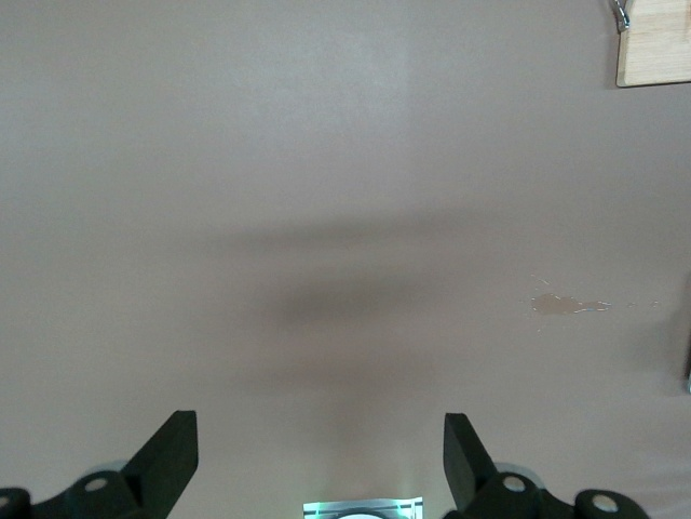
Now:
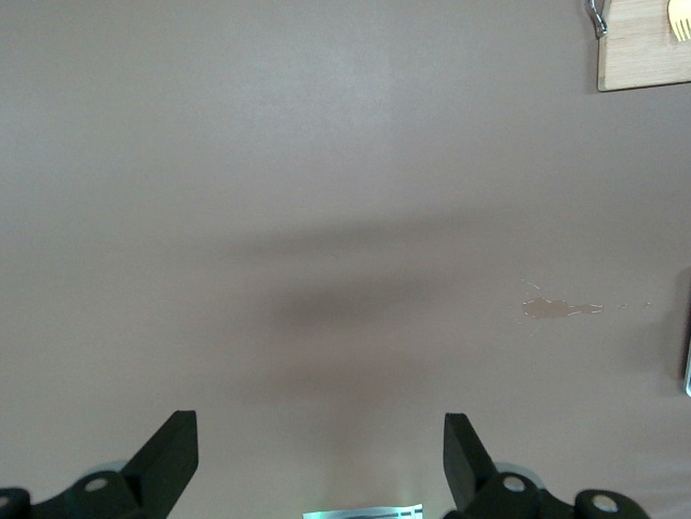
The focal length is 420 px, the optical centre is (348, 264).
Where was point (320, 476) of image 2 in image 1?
[321, 466]
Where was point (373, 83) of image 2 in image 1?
[390, 71]
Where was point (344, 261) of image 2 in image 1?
[355, 251]
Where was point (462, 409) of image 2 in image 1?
[464, 406]
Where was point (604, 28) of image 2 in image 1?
[626, 22]
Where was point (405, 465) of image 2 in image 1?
[407, 458]
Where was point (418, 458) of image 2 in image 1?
[420, 451]
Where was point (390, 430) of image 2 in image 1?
[393, 423]
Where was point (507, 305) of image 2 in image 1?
[516, 300]
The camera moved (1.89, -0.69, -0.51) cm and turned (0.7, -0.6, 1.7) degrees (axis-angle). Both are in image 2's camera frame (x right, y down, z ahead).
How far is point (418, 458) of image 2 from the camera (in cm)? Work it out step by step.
In image 1: (420, 451)
Lens distortion: small
Without the rotation = (420, 451) rotated by (-0.7, 0.6, -1.7) degrees = (431, 455)
Shift in x = 431 - 418 = 13 px
Pixels from centre = 431 - 348 = 83 px
Depth = (focal length · move right - pixels from centre · move ahead) / shift = (420 · 1.89 - 83 · (-0.51)) / 13 = (793.8 - (-42.33)) / 13 = 836.13 / 13 = 64.3 cm
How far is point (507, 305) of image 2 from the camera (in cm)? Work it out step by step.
In image 1: (516, 300)
Lens distortion: small
Without the rotation = (516, 300) rotated by (-0.7, 0.6, -1.7) degrees = (522, 300)
Shift in x = 522 - 507 = 15 px
Pixels from centre = 522 - 348 = 174 px
Depth = (focal length · move right - pixels from centre · move ahead) / shift = (420 · 1.89 - 174 · (-0.51)) / 15 = (793.8 - (-88.74)) / 15 = 882.54 / 15 = 58.8 cm
